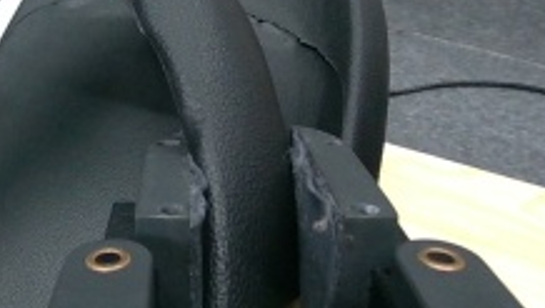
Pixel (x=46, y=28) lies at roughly 17.0 cm from the camera.
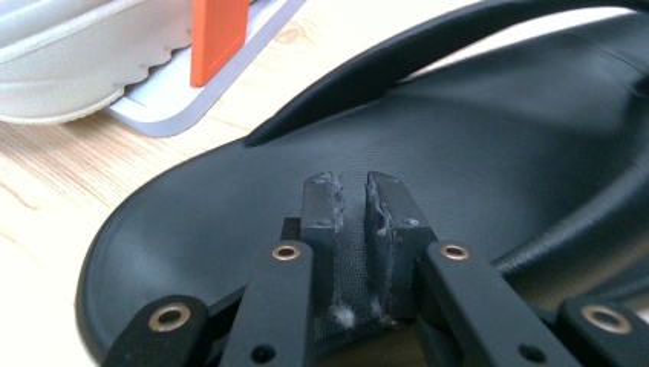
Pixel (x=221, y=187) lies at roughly 13.9 cm from the camera.
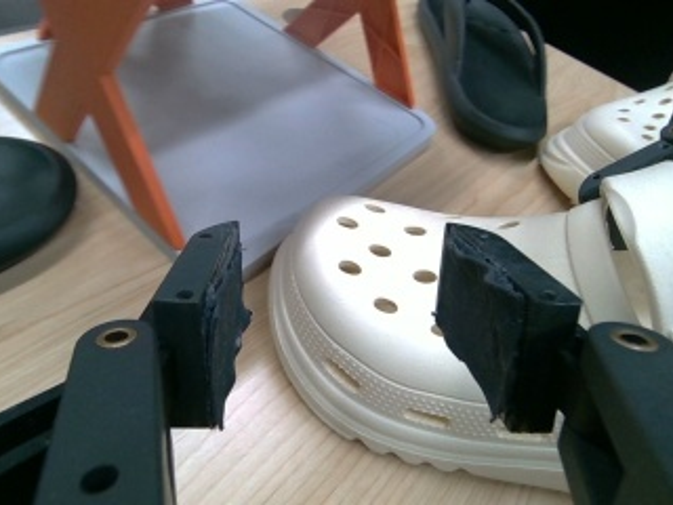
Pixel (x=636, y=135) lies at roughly 32.4 cm from the camera.
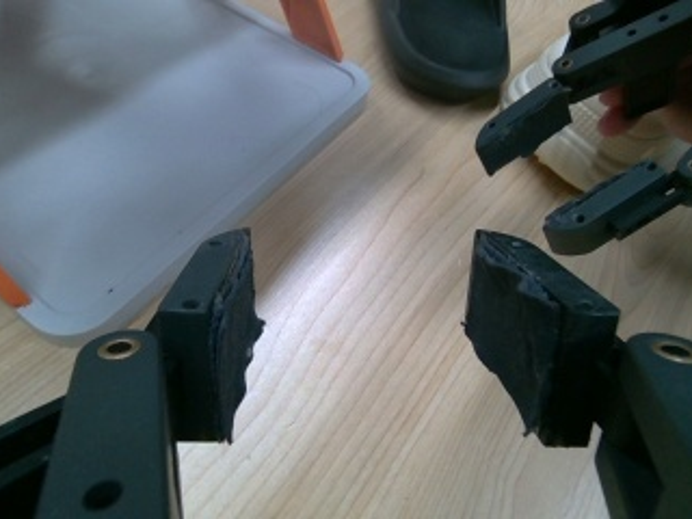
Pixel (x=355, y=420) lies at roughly 19.6 cm from the camera.
